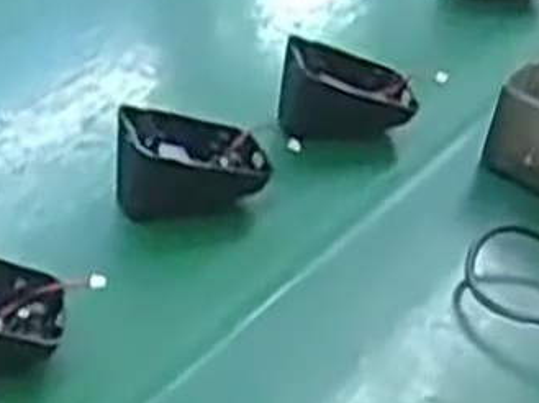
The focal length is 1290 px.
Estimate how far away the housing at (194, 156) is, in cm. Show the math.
Edges: (116, 162), (271, 163)
Real span ≈ 7.0 cm
Span in the image = √((271 - 116)² + (163 - 162)²) = 155 px
Distance from the camera = focal length · real span / span in the image = 1290 · 7.0 / 155 = 58.3 cm
